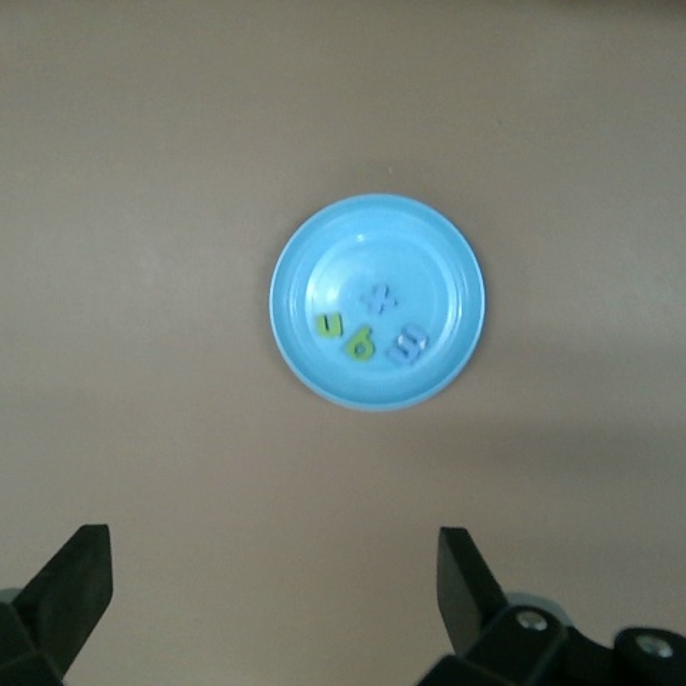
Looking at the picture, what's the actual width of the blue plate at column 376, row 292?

It measures about 19.8 cm.

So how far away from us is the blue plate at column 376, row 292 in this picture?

I'd say 53.5 cm.

